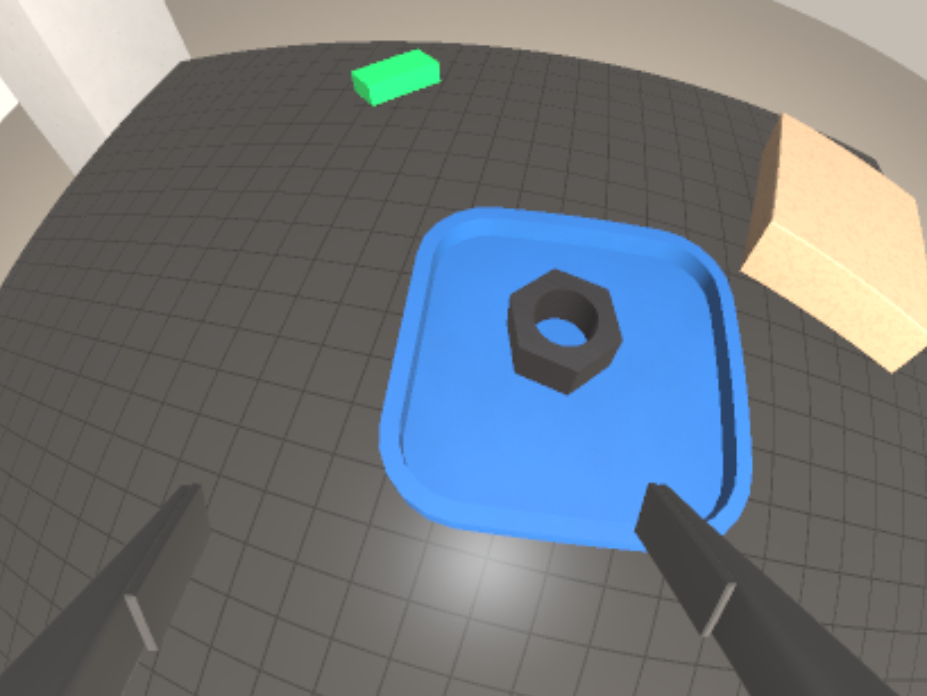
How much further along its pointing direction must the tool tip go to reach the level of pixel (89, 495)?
Around 7.1 cm
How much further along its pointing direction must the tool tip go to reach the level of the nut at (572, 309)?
Around 8.8 cm
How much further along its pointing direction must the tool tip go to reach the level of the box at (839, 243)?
Around 7.0 cm
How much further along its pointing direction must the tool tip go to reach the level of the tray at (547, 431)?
Around 6.3 cm
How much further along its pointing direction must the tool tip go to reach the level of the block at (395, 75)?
Around 22.3 cm
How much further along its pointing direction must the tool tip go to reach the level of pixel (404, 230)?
Around 14.5 cm
